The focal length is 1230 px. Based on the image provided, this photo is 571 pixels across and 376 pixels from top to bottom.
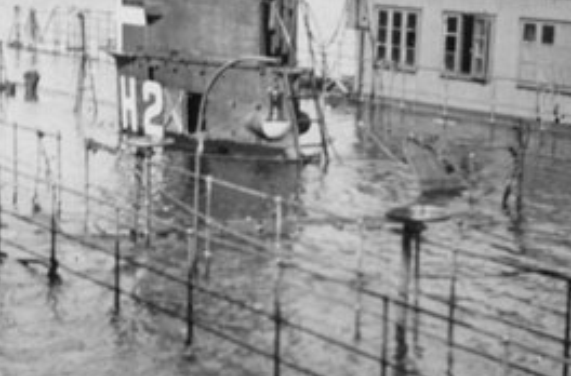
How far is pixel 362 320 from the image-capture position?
651 inches

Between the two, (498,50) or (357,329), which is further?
(498,50)

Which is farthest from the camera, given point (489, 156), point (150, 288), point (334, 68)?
point (334, 68)

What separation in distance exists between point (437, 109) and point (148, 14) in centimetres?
976

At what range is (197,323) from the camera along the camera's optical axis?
16.2 meters

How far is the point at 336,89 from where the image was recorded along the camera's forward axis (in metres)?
38.1

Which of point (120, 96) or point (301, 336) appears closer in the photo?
point (301, 336)

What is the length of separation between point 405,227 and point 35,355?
15.6 ft

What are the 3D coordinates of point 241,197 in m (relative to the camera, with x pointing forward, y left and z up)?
(24.70, 0.89, -0.19)

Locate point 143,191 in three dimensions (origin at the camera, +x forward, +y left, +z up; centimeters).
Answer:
(2469, 284, -7)

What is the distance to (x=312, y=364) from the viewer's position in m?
15.0

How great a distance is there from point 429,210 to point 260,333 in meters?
4.12

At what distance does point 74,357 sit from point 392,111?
21.3m

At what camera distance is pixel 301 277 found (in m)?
18.7

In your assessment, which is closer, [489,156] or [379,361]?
[379,361]

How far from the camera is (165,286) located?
18144mm

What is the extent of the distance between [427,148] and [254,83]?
602cm

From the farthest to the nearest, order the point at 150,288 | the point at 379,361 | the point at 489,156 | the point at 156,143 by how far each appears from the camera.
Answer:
the point at 489,156 > the point at 156,143 > the point at 150,288 > the point at 379,361

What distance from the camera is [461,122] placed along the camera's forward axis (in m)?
32.8

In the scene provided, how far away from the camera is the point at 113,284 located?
1804 centimetres

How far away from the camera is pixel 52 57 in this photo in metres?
50.0

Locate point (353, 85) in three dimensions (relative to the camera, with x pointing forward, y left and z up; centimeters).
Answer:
(3841, -210, 318)

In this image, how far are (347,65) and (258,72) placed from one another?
2527 centimetres
